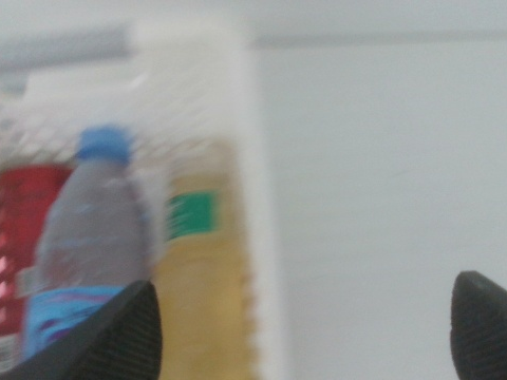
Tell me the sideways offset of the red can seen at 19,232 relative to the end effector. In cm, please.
18.0 centimetres left.
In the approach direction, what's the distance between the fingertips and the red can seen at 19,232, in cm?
18.3 centimetres ahead.
